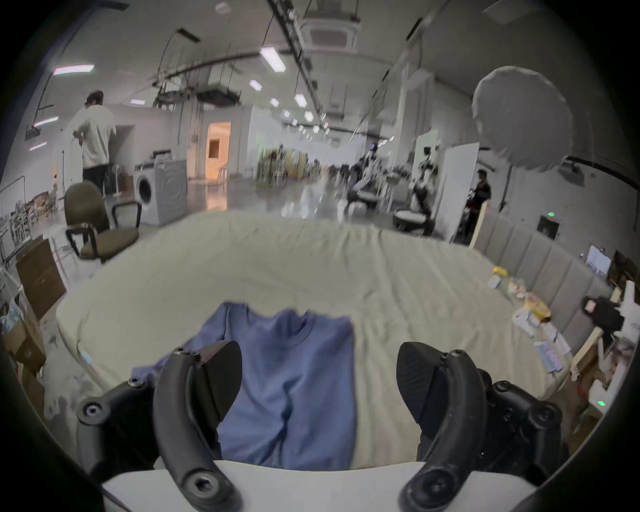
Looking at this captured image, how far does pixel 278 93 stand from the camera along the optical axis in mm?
5269

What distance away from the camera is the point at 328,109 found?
608.0 cm

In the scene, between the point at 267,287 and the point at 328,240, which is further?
the point at 328,240

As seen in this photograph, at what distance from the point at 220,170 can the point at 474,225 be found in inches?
305.53

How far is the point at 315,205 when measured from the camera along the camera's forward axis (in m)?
3.944

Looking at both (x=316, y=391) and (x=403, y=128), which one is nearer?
(x=316, y=391)

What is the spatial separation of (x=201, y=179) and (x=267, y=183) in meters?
2.864

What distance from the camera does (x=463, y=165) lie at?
2.308 m

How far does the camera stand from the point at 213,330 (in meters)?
0.335

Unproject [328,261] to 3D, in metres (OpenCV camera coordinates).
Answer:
(0.030, 0.015, 0.677)

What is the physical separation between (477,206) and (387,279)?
13.709ft

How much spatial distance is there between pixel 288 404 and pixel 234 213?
1.073 meters

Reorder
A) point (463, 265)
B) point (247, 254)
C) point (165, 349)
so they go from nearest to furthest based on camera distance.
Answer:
point (165, 349)
point (247, 254)
point (463, 265)

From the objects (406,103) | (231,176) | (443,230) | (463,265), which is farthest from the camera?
(231,176)

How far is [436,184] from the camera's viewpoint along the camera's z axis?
3380mm

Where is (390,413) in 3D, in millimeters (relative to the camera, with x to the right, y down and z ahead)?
(116, 260, 229)

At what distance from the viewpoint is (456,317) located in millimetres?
470

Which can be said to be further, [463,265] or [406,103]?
[406,103]

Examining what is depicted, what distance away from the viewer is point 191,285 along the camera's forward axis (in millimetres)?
439

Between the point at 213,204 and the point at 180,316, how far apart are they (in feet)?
11.234

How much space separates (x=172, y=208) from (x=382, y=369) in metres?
2.735

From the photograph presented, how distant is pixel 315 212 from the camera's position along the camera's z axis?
136.57 inches

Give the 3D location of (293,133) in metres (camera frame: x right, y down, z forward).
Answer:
(-1.052, -4.777, 6.337)
